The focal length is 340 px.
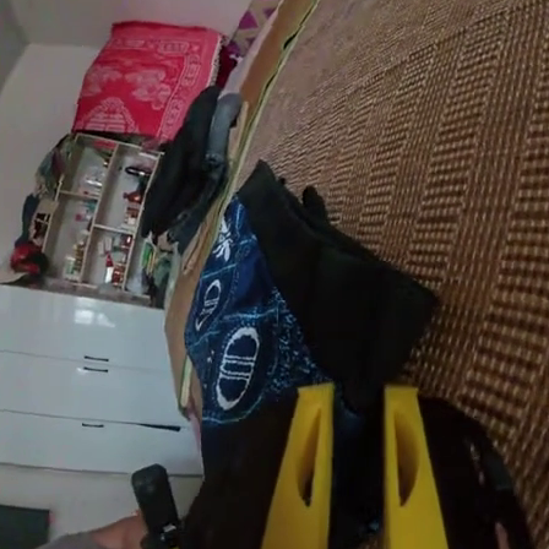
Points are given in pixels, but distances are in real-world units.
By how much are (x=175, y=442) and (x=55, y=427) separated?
3.916 feet

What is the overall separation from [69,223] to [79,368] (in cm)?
142.7

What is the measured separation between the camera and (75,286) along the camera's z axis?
3.193m

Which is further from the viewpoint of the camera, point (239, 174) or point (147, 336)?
point (147, 336)

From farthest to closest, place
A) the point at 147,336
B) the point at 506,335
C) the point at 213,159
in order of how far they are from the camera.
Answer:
the point at 147,336, the point at 213,159, the point at 506,335

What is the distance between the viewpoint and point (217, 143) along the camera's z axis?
0.925 metres

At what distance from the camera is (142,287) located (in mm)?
3529

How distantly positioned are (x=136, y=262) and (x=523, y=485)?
3754 mm

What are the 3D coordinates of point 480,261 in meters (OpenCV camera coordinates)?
(0.112, -0.013, 0.172)

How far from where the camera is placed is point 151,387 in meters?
2.982

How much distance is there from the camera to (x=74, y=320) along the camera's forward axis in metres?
2.842

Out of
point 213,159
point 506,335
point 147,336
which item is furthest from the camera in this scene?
point 147,336

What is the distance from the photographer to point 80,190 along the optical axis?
329.2 centimetres

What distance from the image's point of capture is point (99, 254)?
136.64 inches

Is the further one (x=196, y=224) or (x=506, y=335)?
(x=196, y=224)

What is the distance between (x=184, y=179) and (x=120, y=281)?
286.8 centimetres

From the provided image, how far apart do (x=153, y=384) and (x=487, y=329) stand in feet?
10.537

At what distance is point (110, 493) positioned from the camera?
2.674 metres

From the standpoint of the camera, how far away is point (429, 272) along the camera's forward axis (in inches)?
8.17

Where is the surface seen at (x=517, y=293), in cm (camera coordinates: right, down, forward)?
(11.8, 0.2, 14.3)

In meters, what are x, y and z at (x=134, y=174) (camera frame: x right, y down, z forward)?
(-1.401, -1.040, 3.429)

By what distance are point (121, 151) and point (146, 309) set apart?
1.601 meters
